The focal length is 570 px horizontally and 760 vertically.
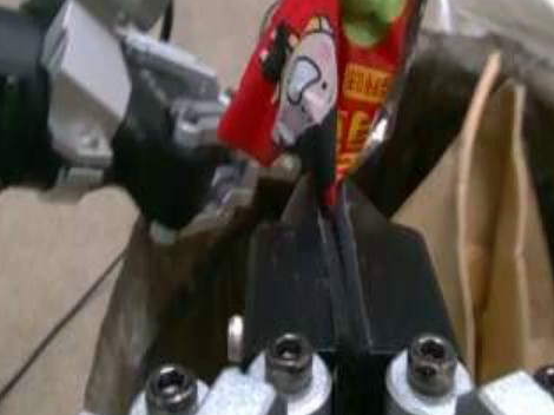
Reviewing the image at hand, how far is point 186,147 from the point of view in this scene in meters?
0.269

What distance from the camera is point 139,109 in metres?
0.262

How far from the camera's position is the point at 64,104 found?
0.781 ft

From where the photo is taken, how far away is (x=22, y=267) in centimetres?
89.2

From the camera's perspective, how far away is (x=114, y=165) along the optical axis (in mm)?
262

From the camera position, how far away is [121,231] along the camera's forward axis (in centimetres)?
93.0

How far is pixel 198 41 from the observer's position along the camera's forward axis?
1.318 m

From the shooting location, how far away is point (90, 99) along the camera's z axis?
241 millimetres
